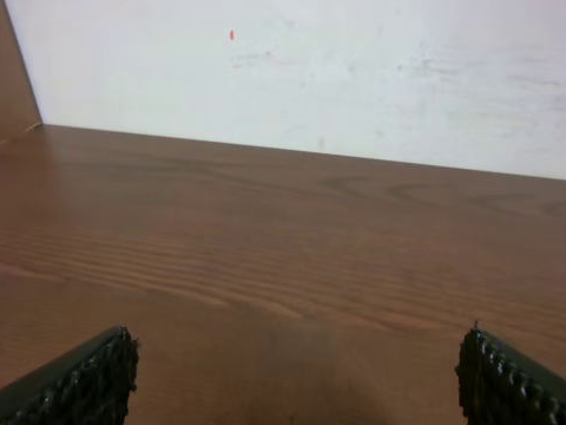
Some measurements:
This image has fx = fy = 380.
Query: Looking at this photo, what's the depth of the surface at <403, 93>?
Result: Close to 54.4 centimetres.
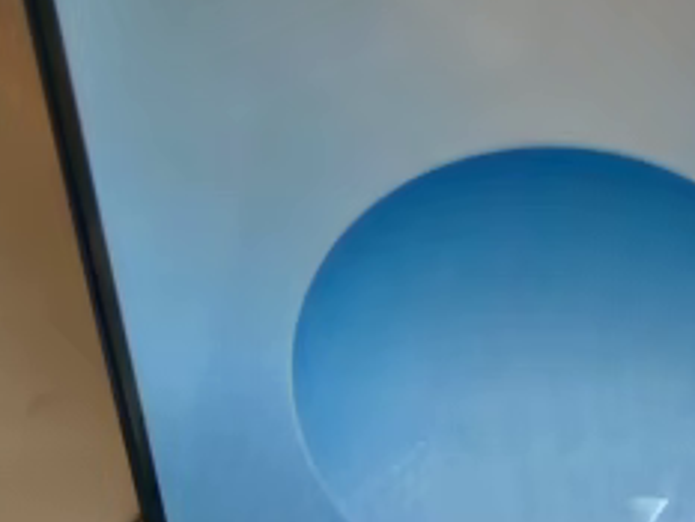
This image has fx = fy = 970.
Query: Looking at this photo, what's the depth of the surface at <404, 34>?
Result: Close to 6.8 centimetres.
